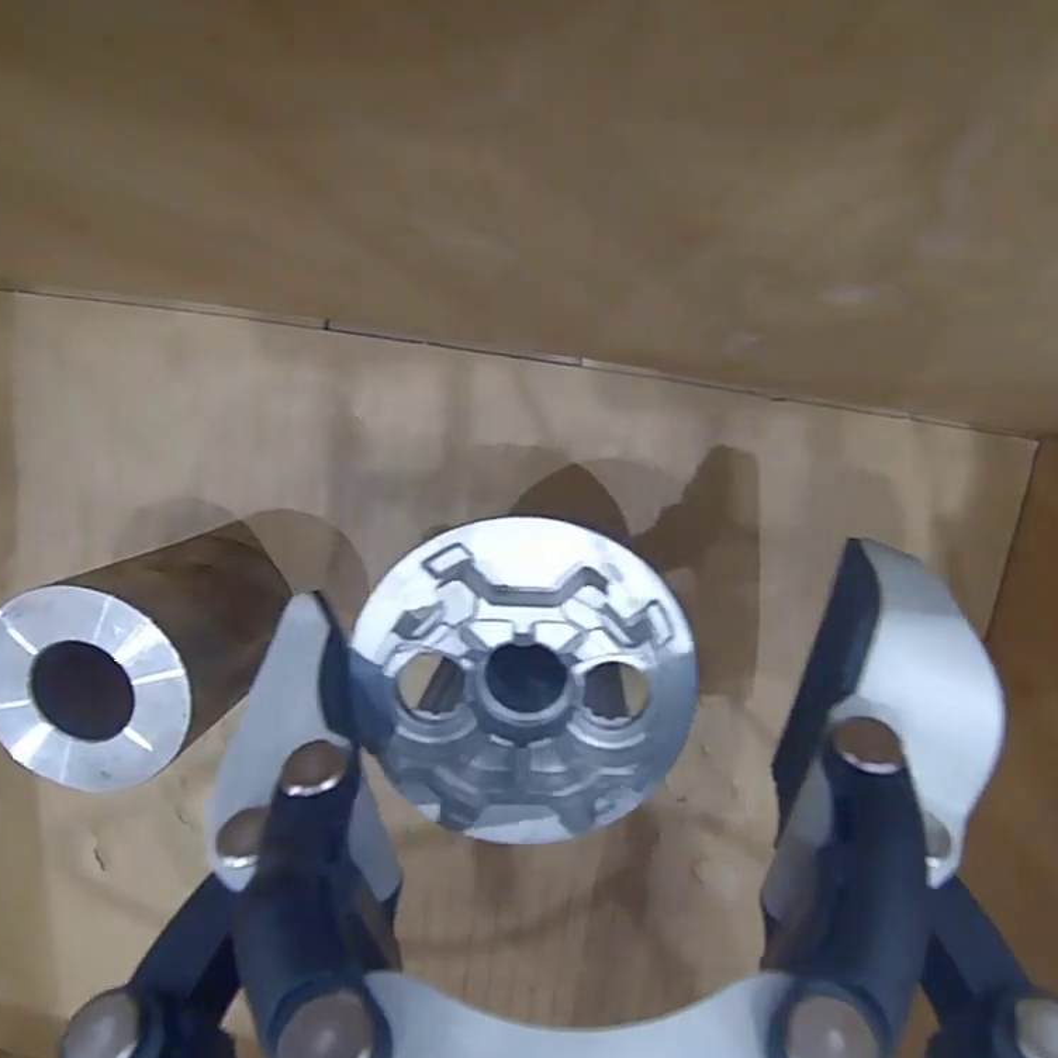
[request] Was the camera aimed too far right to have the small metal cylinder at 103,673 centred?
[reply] Yes
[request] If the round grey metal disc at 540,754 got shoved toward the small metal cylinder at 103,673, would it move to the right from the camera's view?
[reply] No
